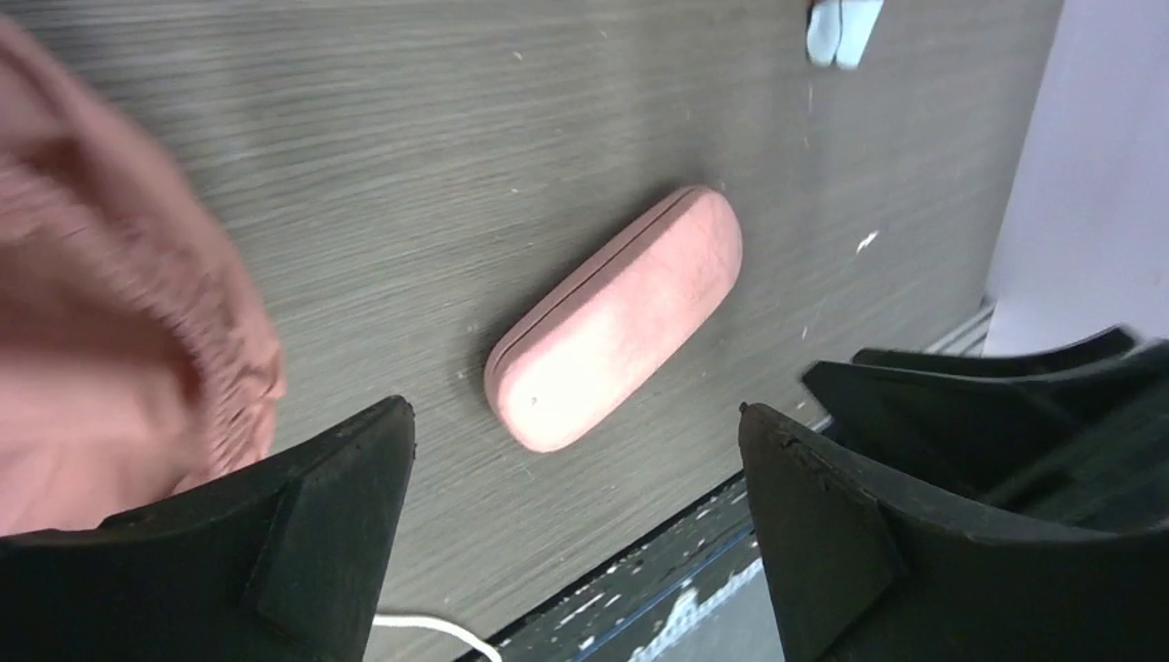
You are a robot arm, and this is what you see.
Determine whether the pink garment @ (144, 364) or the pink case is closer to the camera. pink garment
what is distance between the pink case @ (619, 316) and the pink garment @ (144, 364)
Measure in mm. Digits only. 175
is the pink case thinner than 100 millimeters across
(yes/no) Yes
